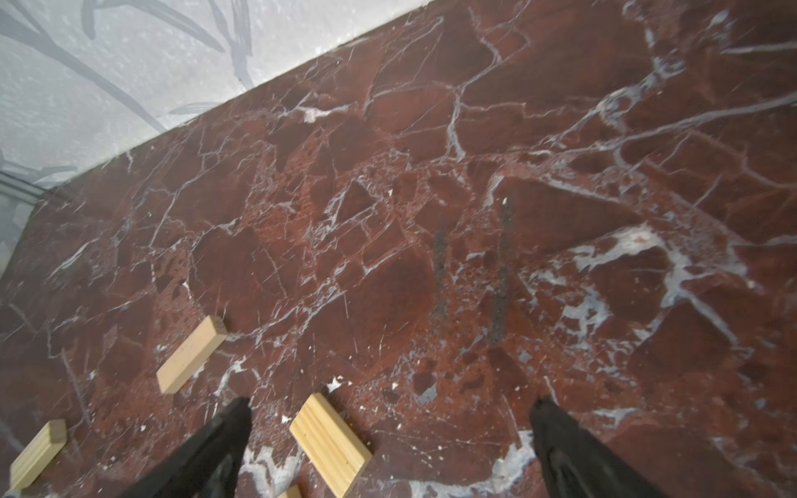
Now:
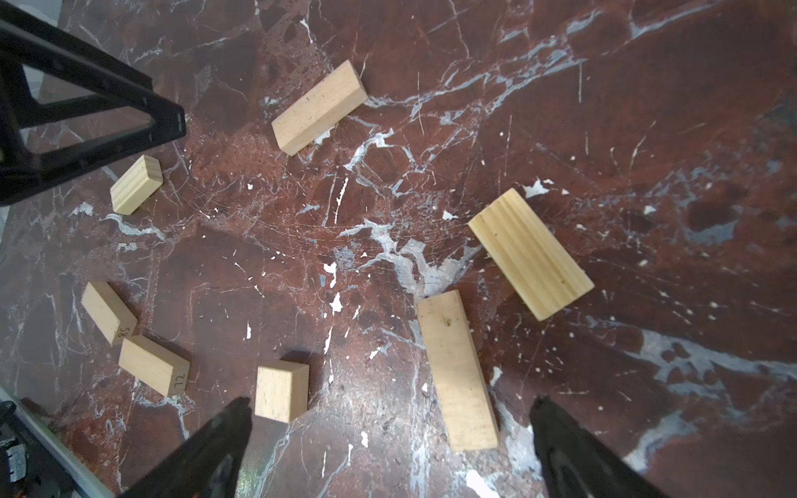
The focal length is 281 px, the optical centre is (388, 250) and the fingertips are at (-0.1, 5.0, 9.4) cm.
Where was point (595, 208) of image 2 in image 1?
[367, 391]
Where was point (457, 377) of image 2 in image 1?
out of view
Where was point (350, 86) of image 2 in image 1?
[210, 334]
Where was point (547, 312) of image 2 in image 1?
[341, 491]
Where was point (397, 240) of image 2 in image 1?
[253, 450]
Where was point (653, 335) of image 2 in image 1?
[415, 483]
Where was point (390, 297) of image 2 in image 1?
out of view
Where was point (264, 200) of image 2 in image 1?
[154, 438]
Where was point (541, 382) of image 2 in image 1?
out of view
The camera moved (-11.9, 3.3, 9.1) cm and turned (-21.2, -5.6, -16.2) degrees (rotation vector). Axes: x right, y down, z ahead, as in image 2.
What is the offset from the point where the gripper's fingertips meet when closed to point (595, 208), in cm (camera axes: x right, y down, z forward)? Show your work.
Same point in image 1: (367, 391)
Lens distortion: small
With the camera's turn undone = (367, 391) rotated by (21.2, 5.6, 16.2) degrees = (374, 271)
Shift in x = 374 - 595 = -221 px
Pixels from centre = 374 - 388 = -14 px
Depth = (focal length * move right - pixels from centre * move ahead) / shift = (281 * (-11.9) - (-14) * 9.1) / (-221) = (-3343.9 - (-127.4)) / (-221) = -3216.5 / (-221) = 14.6 cm
Right of the camera = (x - centre x) * depth / focal length = (595 - 388) * 14.6 / 281 = 10.8 cm
Down from the camera = (y - centre y) * depth / focal length = (208 - 250) * 14.6 / 281 = -2.2 cm
Offset = (right, down, depth) - fingertips = (10.8, -2.2, 14.6) - (-0.1, 5.0, 9.4) = (10.9, -7.2, 5.2) cm
Would the fingertips close on that exact spot? no
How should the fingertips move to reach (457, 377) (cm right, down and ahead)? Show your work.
Same point in image 1: out of view, so can't triangulate
Depth: about 15.0 cm
Right of the camera: about 3.7 cm
Down from the camera: about 6.3 cm
Offset = (right, down, depth) - fingertips = (3.7, 6.3, 15.0) - (-0.1, 5.0, 9.4) = (3.8, 1.3, 5.6) cm
Would the fingertips close on that exact spot? no
